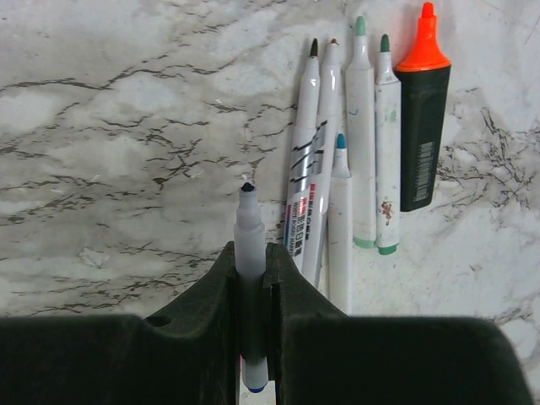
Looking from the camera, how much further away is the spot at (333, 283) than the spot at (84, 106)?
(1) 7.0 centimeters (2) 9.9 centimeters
(1)
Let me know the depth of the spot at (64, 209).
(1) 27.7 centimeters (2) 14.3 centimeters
(2)
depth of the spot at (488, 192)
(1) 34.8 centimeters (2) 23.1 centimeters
(2)
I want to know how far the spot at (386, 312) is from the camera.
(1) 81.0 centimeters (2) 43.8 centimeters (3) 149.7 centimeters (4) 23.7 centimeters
(4)
